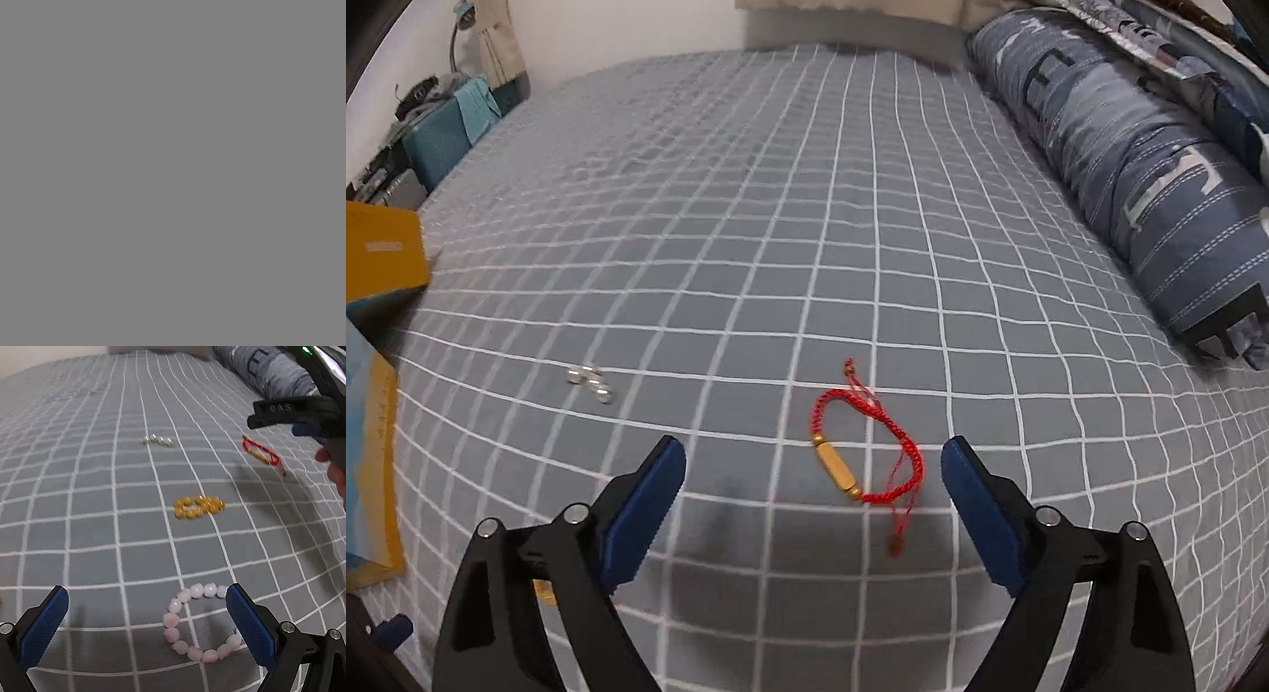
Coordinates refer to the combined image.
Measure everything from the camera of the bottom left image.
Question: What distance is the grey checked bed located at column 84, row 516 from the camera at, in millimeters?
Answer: 185

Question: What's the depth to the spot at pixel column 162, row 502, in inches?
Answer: 8.2

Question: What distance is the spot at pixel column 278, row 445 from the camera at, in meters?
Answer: 0.354

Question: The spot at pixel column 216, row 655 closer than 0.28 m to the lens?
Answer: yep

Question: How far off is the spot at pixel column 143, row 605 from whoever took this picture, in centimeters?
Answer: 14.3

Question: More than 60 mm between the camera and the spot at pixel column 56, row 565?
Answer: yep

